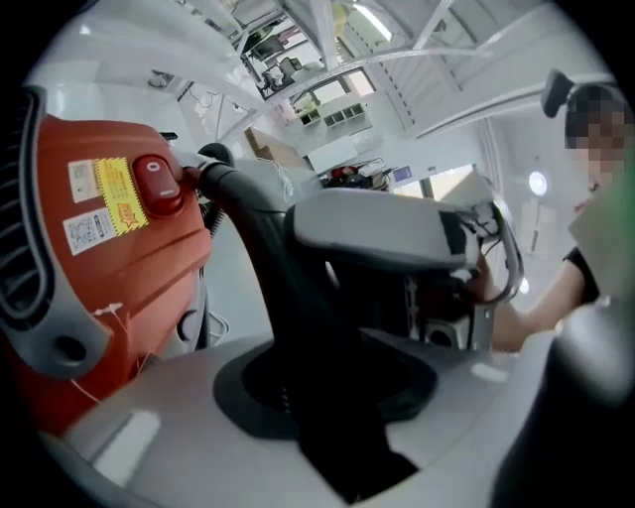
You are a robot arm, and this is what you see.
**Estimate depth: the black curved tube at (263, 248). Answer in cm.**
7.6 cm

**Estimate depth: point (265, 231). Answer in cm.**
7.6 cm

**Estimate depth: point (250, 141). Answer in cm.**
146.8 cm

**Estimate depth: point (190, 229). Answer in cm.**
10.3 cm

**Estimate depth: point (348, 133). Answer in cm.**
278.3 cm

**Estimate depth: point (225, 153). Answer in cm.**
25.5 cm

